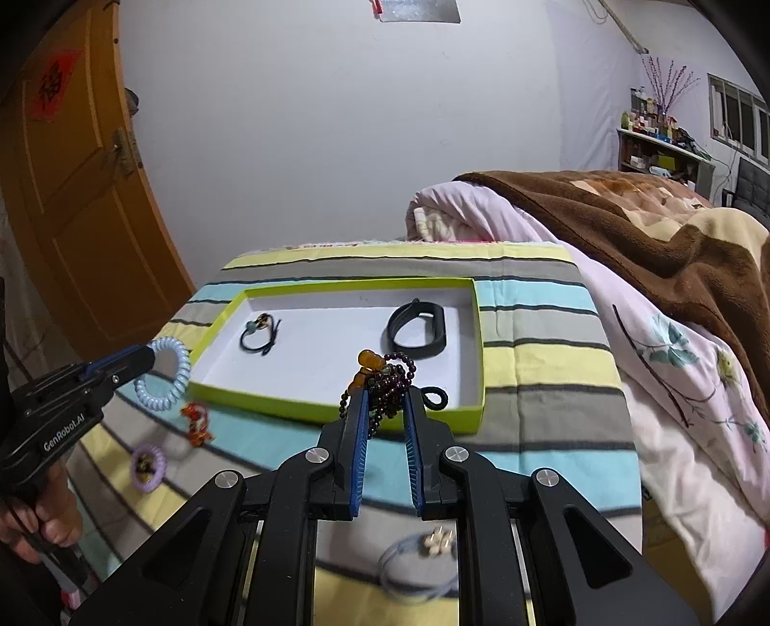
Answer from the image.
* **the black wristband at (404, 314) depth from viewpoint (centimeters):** 28.4
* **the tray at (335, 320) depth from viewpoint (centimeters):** 31.6
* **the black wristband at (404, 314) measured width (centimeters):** 5.3
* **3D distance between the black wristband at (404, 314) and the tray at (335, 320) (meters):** 0.079
